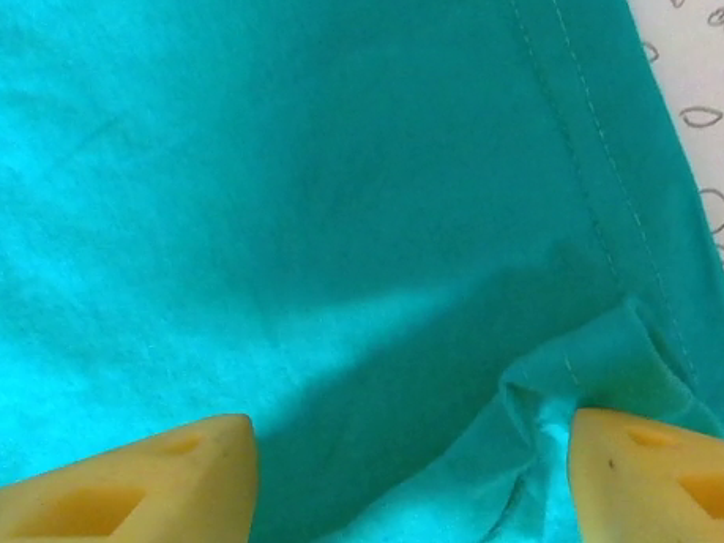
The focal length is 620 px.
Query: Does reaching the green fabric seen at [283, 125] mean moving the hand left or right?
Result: Left, that's it.
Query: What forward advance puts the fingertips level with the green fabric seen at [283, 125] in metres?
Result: The green fabric seen at [283, 125]: 0.041 metres.
